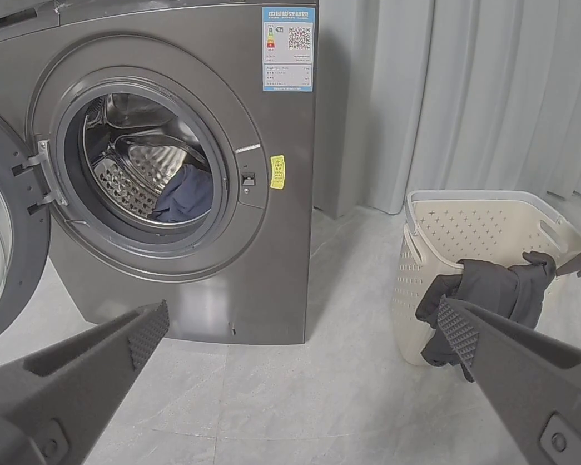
From where the picture was taken, the drum near (146,162) is about 745 millimetres away.
From where the picture was taken, the surface at (263,143) is about 399 millimetres away.
The camera is separated from the surface at (183,345) by 717 millimetres.
